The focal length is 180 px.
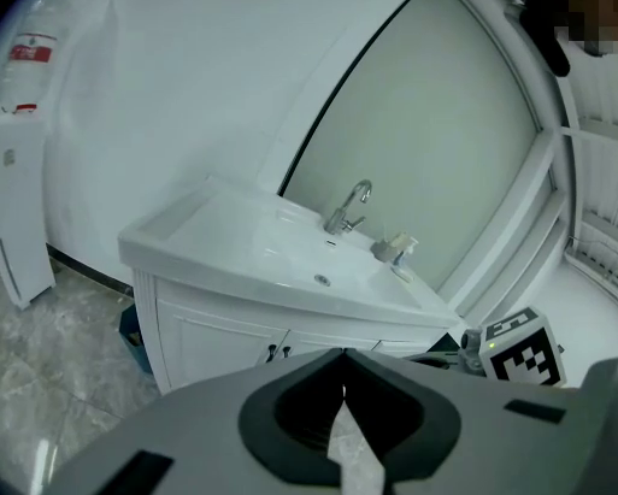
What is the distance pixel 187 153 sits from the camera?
59.8cm

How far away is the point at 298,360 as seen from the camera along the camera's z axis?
0.286 feet

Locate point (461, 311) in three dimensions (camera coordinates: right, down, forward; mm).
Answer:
(1907, 793, 1706)

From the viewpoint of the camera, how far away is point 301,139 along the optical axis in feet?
2.067

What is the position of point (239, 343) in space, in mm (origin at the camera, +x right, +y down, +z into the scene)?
(-173, 225, 395)

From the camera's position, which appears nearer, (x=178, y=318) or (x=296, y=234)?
(x=178, y=318)

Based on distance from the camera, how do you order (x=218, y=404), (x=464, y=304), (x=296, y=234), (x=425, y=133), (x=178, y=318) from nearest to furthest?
1. (x=218, y=404)
2. (x=178, y=318)
3. (x=296, y=234)
4. (x=425, y=133)
5. (x=464, y=304)

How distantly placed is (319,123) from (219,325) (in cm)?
84.6

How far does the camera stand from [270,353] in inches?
16.10

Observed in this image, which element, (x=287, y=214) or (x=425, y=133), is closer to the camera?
(x=287, y=214)

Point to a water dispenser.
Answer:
[19,184]

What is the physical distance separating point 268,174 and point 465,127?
1.187m

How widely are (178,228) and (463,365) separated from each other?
48.1cm

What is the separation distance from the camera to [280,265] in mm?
610

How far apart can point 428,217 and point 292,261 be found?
93.6 centimetres

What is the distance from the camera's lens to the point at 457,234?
1.117m

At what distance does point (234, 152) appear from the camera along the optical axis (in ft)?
2.045

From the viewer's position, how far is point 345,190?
888 mm
